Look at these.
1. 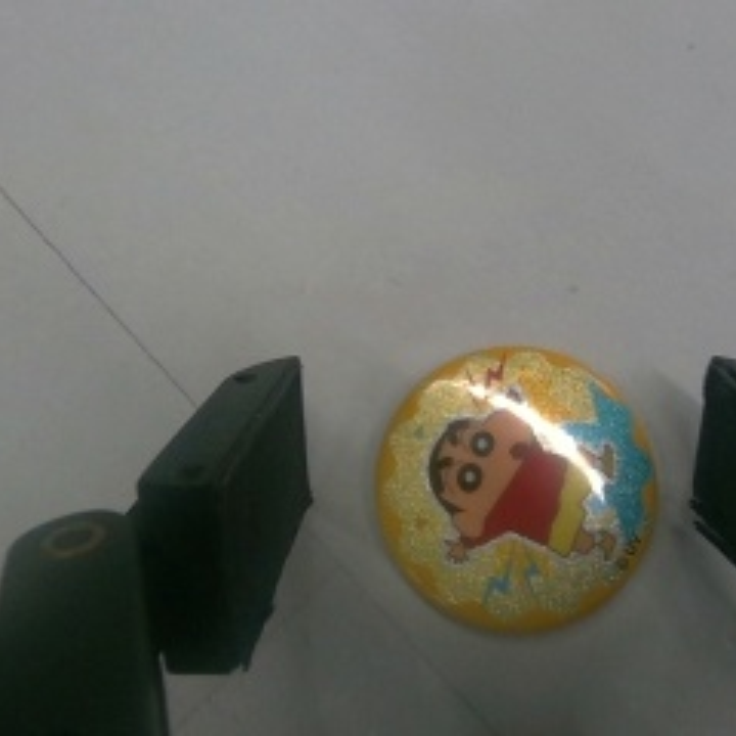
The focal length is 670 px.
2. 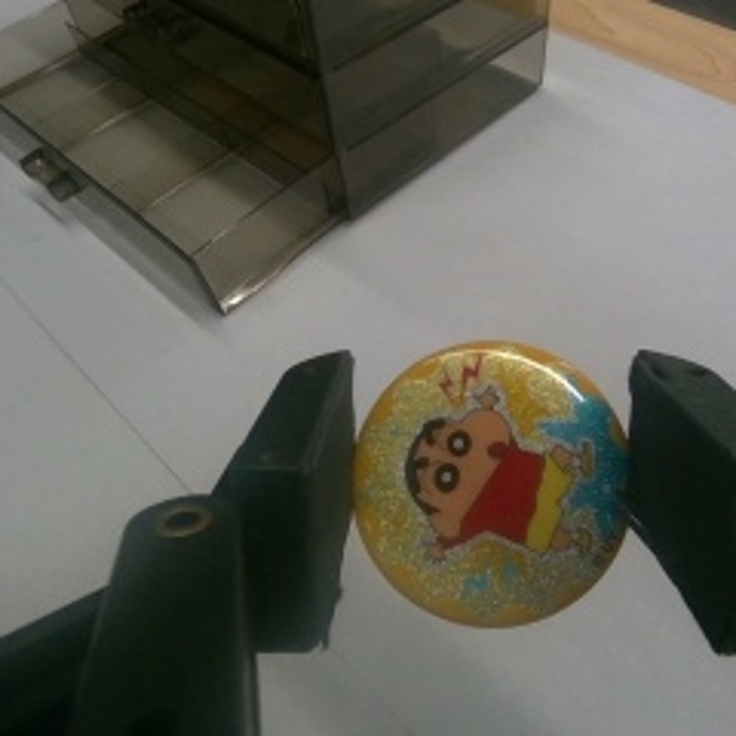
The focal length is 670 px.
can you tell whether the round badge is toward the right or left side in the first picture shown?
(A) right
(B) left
A
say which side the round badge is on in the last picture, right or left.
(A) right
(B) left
A
